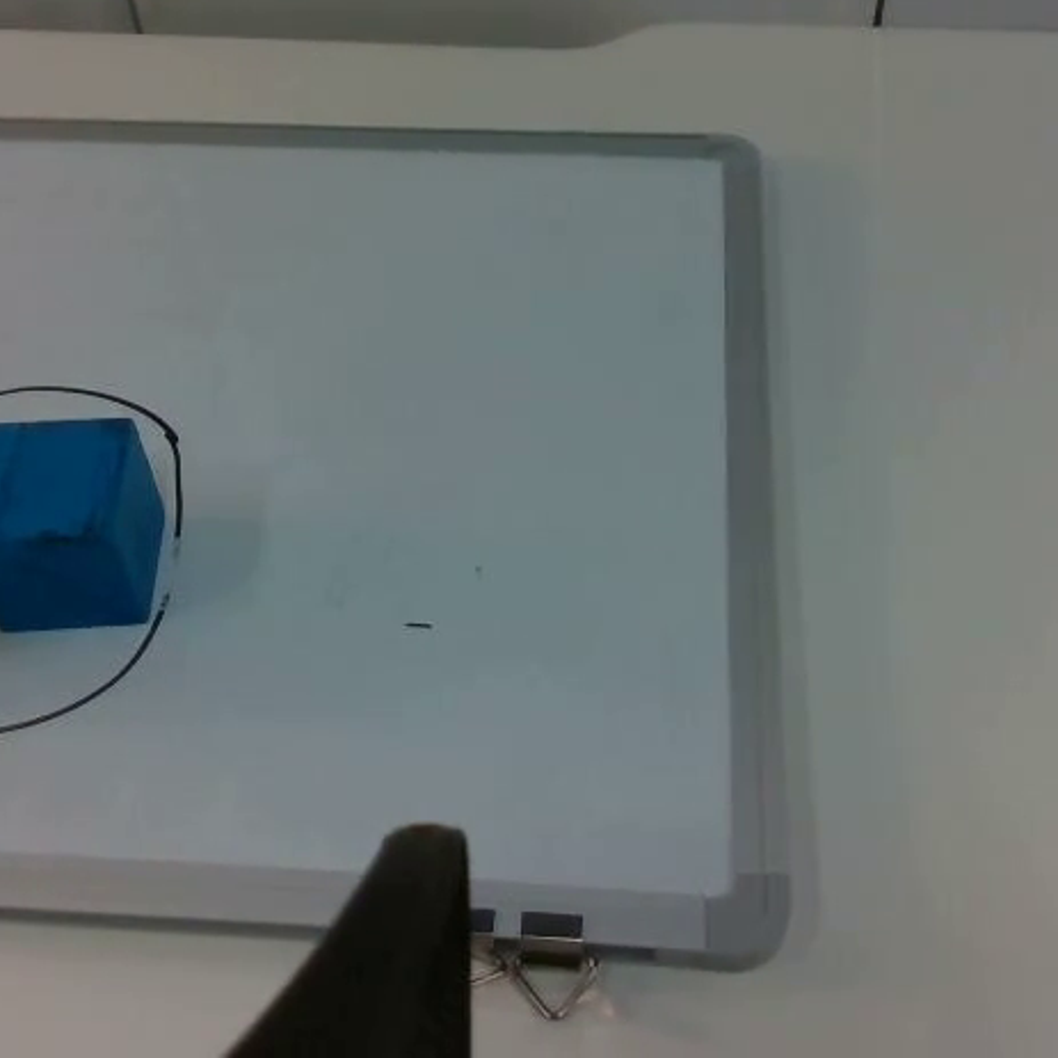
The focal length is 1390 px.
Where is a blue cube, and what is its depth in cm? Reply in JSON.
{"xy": [60, 531], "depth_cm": 43.2}
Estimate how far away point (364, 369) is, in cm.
54.9
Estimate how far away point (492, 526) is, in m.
0.496
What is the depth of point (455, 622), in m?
0.470
